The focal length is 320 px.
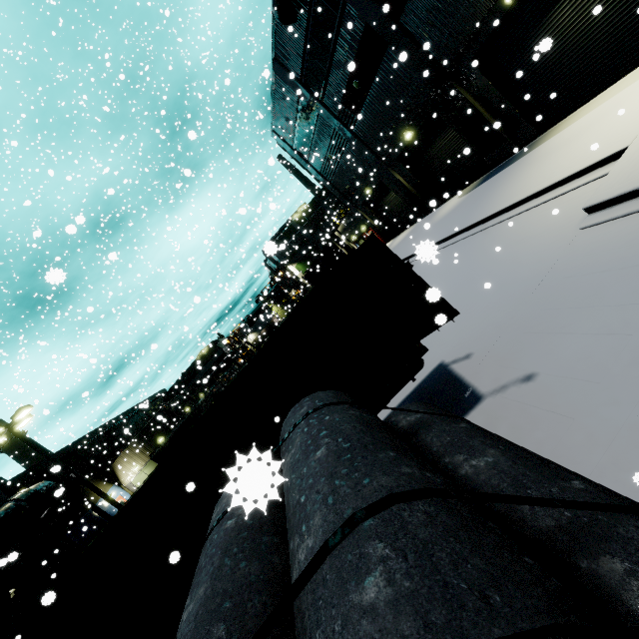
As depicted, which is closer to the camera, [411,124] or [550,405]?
[550,405]

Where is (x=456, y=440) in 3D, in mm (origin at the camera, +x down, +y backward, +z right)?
(796, -2098, 901)

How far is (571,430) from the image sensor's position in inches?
160

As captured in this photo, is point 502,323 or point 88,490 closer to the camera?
point 502,323

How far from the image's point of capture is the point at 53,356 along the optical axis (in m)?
12.4

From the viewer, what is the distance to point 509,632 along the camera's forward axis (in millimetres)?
618

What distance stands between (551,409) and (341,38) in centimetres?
2021

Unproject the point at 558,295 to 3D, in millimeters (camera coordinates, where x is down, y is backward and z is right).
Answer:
(-465, -6070, 4543)

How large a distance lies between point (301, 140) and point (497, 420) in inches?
1131

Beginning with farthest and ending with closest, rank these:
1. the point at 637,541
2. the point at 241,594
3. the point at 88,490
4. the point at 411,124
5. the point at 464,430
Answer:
the point at 88,490
the point at 411,124
the point at 464,430
the point at 241,594
the point at 637,541

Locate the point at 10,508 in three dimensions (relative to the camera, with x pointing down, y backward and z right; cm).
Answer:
(622, -1051, -1016)

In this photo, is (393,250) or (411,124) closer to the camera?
(411,124)

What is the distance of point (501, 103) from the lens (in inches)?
549

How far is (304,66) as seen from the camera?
794 inches

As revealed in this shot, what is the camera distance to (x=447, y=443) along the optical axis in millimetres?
2105

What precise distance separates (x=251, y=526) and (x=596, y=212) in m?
8.74

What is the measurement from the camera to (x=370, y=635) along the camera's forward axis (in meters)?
0.73

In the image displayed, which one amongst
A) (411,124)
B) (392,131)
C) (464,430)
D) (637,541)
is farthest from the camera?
(392,131)

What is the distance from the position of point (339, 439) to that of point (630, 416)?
393 cm

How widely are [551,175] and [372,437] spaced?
11.7 metres

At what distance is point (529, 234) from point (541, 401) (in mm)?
5975

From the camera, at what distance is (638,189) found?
19.5 feet

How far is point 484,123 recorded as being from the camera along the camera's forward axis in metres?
15.0
